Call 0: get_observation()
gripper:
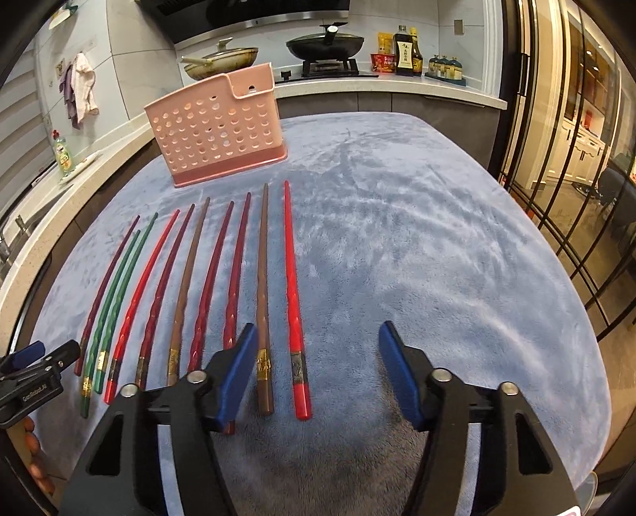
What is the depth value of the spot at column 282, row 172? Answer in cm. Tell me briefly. Estimated at 29.2 cm.
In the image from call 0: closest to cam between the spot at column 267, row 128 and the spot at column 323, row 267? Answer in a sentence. The closer one is the spot at column 323, row 267.
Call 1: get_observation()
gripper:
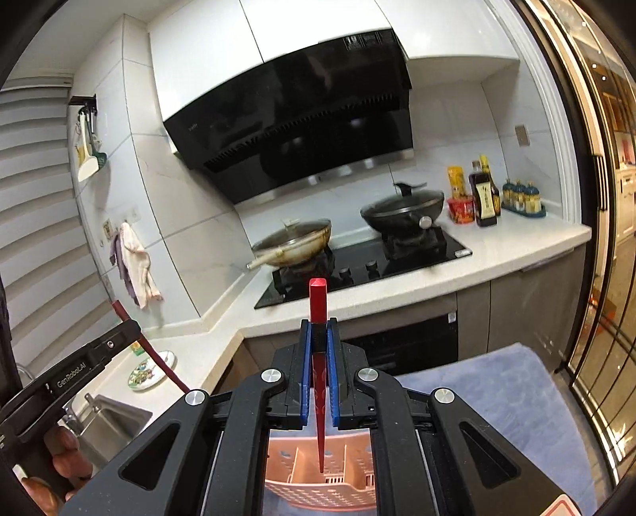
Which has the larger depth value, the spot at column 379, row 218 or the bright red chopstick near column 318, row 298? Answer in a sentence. The spot at column 379, row 218, it's more distant.
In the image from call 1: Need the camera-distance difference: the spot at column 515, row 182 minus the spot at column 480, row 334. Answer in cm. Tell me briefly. Close to 14.3 cm.
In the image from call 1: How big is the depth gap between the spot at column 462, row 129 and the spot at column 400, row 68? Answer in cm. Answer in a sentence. The spot at column 462, row 129 is 34.4 cm farther back.
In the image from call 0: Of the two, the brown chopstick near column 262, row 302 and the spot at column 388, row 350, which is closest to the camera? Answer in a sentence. The spot at column 388, row 350 is in front.
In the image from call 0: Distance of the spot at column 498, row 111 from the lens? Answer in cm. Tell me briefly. Around 65.8 cm.
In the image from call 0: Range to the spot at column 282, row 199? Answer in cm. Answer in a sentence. That's 25.0 cm.
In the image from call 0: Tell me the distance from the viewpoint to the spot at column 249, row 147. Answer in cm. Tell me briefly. Around 29.8 cm.
